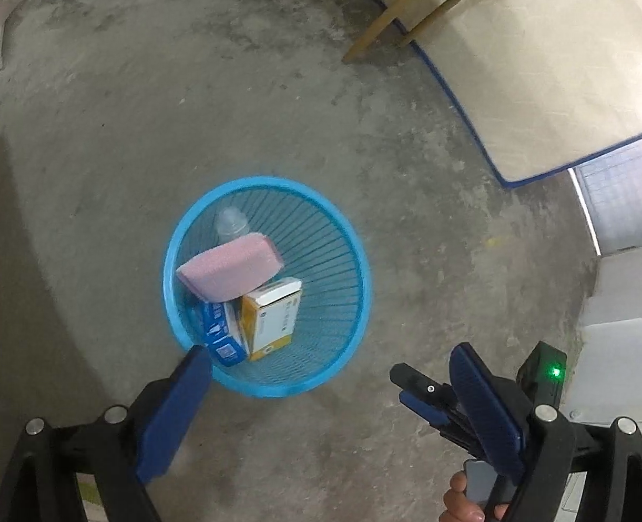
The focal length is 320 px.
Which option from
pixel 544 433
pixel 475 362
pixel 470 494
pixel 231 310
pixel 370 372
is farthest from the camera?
pixel 370 372

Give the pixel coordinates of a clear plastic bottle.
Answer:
[232,221]

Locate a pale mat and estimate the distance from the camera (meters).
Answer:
(566,59), 0.634 meters

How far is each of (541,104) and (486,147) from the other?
0.28 metres

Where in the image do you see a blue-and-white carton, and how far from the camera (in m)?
(220, 335), 0.363 m

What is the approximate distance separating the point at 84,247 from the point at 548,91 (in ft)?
4.20

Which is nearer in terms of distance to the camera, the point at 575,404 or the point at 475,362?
the point at 475,362

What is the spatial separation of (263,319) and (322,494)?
0.45 m

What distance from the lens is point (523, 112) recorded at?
2.793ft

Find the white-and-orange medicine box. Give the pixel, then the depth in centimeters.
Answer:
(273, 317), 40.1 centimeters

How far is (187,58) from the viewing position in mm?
576

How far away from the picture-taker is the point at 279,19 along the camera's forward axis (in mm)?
718

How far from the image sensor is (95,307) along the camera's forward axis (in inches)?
17.00

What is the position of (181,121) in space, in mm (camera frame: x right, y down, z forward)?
(-275, -272, 552)

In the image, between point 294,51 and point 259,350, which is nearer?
point 259,350

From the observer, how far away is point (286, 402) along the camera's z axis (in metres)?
0.56

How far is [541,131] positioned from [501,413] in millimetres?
1140

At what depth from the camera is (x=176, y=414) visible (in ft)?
0.26

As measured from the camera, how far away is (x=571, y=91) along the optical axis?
68.5cm

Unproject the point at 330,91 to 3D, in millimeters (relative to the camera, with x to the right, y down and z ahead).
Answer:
(23, -430, 745)

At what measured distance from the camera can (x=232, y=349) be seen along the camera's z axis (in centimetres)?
36.8
